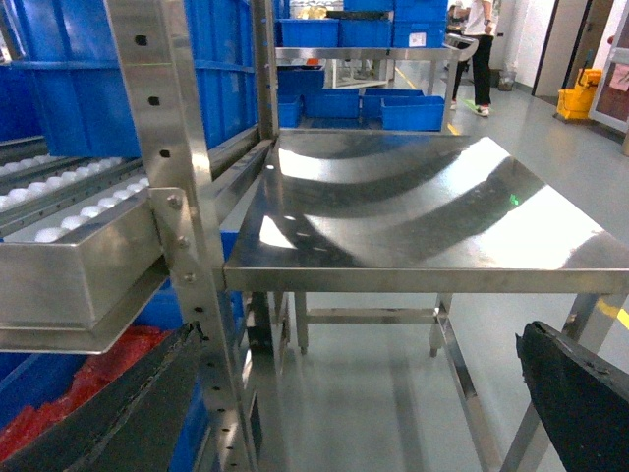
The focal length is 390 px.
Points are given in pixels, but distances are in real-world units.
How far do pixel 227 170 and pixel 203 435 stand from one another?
51.5 cm

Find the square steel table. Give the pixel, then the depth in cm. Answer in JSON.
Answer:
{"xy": [413, 197], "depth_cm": 68.7}

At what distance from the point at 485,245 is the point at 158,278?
42.0cm

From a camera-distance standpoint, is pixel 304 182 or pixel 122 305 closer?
pixel 122 305

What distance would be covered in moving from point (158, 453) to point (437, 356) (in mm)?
1457

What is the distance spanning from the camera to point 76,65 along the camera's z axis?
0.675 m

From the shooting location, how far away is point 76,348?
0.326 metres

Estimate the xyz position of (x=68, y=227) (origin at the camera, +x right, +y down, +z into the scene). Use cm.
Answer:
(-26.2, -1.6, 40.7)

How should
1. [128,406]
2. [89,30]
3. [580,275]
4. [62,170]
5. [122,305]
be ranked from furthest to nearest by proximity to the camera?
[62,170] → [89,30] → [580,275] → [122,305] → [128,406]

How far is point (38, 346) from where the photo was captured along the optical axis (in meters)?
0.327

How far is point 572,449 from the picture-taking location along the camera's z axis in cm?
8.2

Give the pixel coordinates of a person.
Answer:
[482, 40]

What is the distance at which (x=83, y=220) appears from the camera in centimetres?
42.0

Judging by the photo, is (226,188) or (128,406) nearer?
(128,406)

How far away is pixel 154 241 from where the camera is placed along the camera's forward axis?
1.364 feet

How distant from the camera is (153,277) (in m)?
0.434

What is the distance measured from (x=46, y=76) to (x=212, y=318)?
1.840ft

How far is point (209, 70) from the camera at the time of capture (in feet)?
2.478

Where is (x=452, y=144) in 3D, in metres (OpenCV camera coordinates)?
(0.318, -0.242, 0.958)
